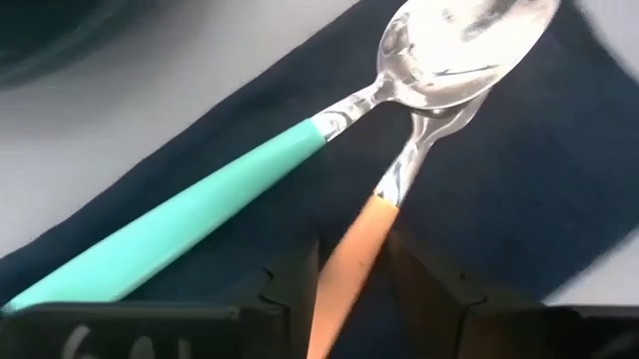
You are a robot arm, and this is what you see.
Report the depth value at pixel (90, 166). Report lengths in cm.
12.0 cm
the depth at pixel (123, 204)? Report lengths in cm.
11.1 cm
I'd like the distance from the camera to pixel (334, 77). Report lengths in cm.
11.3 cm
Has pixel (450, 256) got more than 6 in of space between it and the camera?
Nope
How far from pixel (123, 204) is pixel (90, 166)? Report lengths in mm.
24 mm
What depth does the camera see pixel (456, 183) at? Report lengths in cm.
10.9 cm
